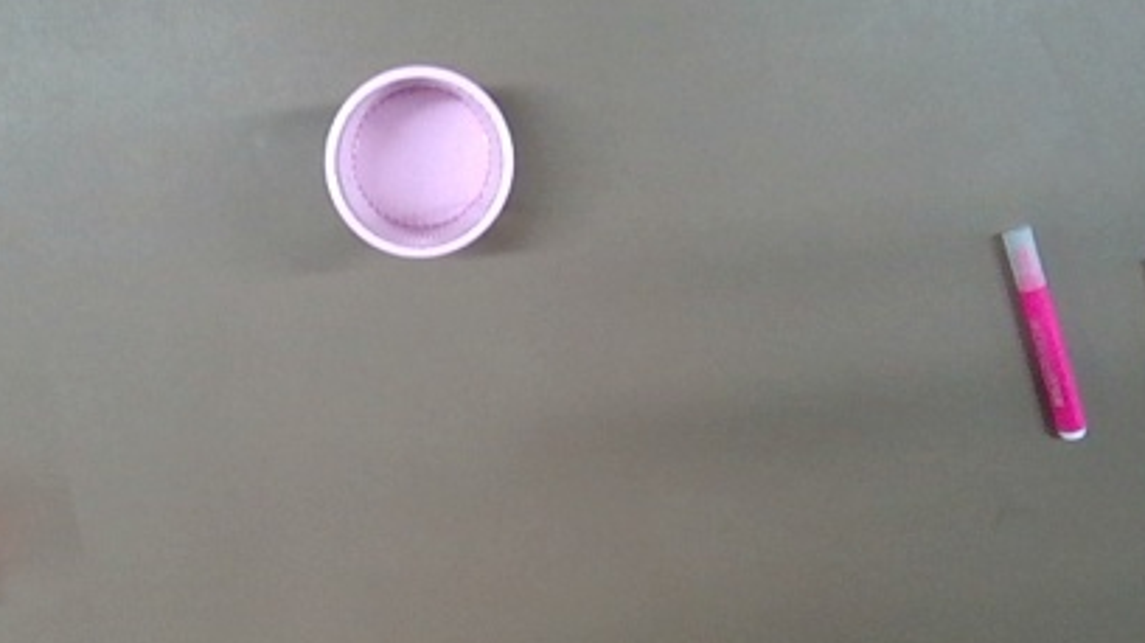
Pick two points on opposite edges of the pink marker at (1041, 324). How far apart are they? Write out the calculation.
Real size: about 13.0 cm
Edges: (1015, 228), (1074, 439)
Size in the image = sqrt((1074 - 1015)^2 + (439 - 228)^2) = 219 px
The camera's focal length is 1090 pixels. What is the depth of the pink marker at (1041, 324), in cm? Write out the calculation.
Depth = focal length * real size / size in the image = 1090 * 13.0 / 219 = 64.7 cm
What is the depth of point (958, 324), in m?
0.629
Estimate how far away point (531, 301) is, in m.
0.628
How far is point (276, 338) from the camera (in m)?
0.635
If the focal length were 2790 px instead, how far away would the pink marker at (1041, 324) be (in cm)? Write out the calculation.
Depth = focal length * real size / size in the image = 2790 * 13.0 / 219 = 165.6 cm
